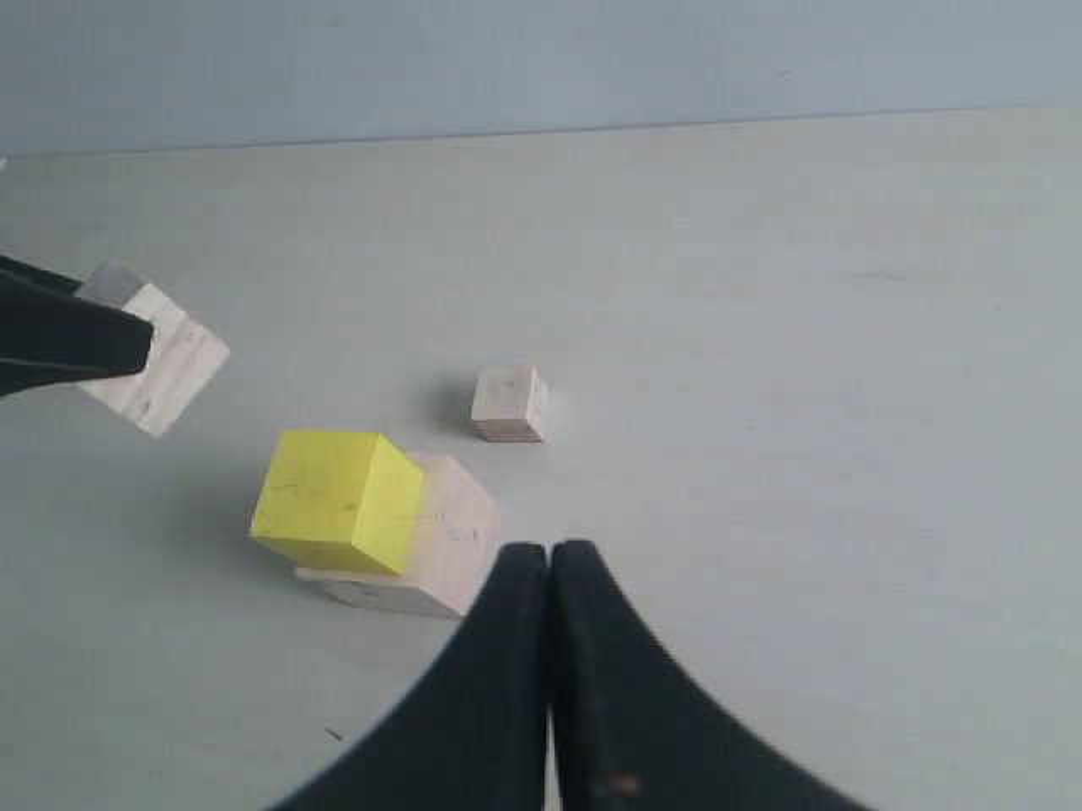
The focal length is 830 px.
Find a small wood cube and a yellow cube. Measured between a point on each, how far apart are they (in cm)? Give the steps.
Small wood cube: at (513, 392), depth ~ 54.1 cm
Yellow cube: at (340, 502), depth ~ 41.9 cm
Offset in the image plane ~ 9.8 cm
Depth offset = 54.1 - 41.9 = 12.2 cm
Distance = sqrt(offset in the image plane**2 + depth offset**2) = sqrt(9.8**2 + 12.2**2) = 15.6 cm
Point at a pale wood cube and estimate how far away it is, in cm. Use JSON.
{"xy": [445, 570], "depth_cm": 48.2}
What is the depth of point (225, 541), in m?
0.606
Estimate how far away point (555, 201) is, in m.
0.666
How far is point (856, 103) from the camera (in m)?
0.605
